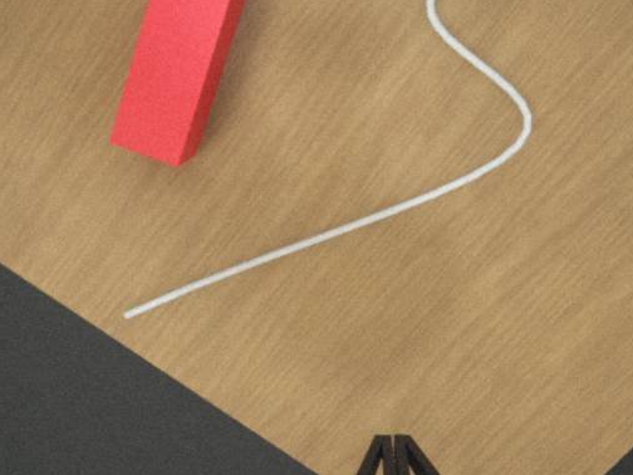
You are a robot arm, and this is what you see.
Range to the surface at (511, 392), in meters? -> 0.371 m
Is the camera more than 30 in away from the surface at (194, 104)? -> No
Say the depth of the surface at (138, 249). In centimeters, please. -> 34.6 cm
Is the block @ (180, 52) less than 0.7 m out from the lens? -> Yes
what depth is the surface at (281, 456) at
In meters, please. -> 1.485 m
